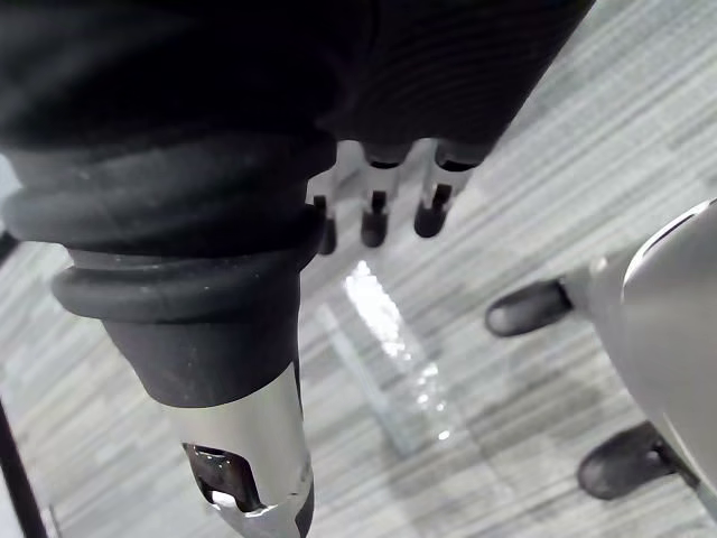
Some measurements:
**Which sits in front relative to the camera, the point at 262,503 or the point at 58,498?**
The point at 262,503.

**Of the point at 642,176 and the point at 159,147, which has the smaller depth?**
The point at 159,147.

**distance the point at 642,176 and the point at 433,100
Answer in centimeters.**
63.9 centimeters.

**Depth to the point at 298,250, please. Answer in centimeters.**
5.5 centimeters.

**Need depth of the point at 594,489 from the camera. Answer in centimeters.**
51.1 centimeters.

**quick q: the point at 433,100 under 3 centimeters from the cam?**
No.

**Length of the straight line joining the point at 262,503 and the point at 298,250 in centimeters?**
5.2 centimeters.

